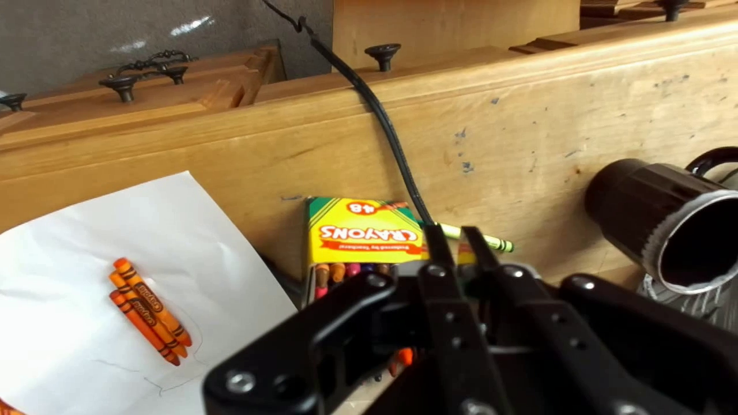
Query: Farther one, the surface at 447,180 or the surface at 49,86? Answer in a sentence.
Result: My answer is the surface at 49,86.
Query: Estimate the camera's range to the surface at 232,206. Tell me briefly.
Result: About 29.4 cm.
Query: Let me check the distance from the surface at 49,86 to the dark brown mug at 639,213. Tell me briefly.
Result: 109.8 cm or so.
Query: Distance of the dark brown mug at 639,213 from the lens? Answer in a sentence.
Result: It's about 28.1 cm away.
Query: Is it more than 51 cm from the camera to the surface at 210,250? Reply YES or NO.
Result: NO
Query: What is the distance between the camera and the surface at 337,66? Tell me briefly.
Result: 29.1 cm from the camera.
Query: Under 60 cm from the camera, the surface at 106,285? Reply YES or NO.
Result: YES
